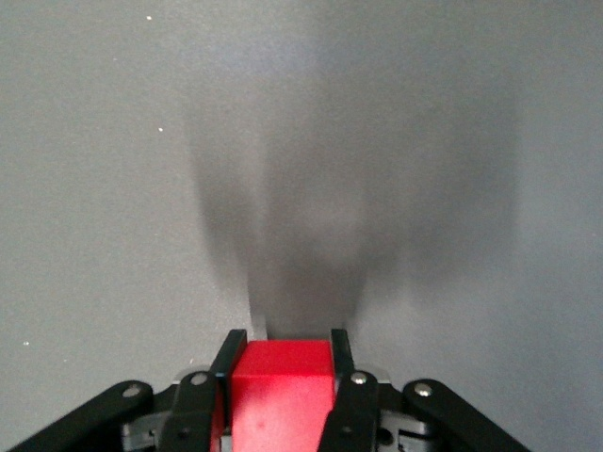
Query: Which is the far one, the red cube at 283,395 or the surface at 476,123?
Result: The surface at 476,123 is deeper.
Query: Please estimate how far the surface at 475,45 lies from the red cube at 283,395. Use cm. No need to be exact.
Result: Straight line: 16 cm.
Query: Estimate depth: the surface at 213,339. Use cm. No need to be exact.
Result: It's 18 cm away.
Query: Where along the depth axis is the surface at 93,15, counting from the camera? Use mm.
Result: Somewhere near 155 mm.
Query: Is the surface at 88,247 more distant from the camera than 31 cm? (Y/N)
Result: N.
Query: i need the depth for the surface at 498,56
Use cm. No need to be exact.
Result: Somewhere near 15 cm.
